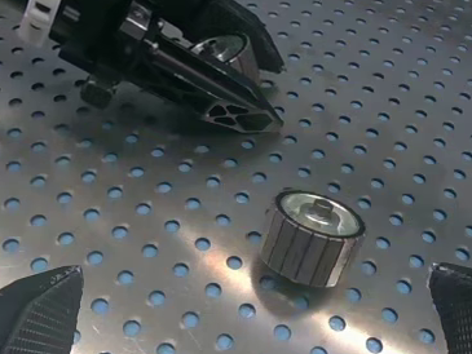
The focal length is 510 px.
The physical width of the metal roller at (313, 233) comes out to 3 cm.
